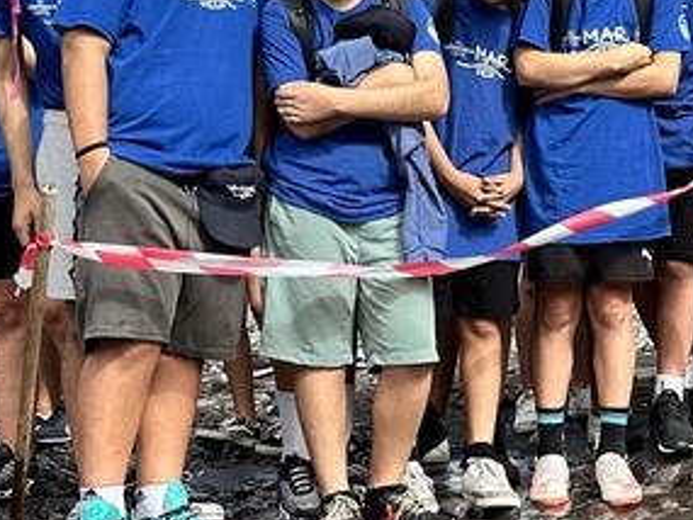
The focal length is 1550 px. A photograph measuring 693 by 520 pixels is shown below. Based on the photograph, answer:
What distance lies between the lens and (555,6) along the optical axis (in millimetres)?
5154

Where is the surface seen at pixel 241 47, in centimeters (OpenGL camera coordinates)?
(-31, 63, -466)

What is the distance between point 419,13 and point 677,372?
1675 millimetres

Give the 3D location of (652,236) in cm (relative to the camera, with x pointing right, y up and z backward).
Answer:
(103, 8, -516)

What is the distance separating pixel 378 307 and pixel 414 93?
0.68 meters

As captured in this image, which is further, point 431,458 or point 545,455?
point 431,458

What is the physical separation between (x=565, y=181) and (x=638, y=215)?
0.27 metres

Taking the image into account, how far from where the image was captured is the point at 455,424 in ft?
24.7

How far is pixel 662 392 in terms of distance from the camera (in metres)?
5.54

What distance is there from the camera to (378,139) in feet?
15.9

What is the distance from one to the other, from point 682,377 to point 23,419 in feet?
7.60

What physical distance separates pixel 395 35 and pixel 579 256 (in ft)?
3.37

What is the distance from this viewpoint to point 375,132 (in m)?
4.85

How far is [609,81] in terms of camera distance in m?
5.14

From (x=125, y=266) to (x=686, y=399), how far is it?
93.6 inches

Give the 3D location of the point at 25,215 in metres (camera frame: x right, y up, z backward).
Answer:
(-1.01, 0.14, -5.05)

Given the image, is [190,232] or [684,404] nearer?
[190,232]

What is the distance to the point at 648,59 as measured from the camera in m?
5.12

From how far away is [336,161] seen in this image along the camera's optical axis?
484 cm

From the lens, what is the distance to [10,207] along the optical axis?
6.13 metres
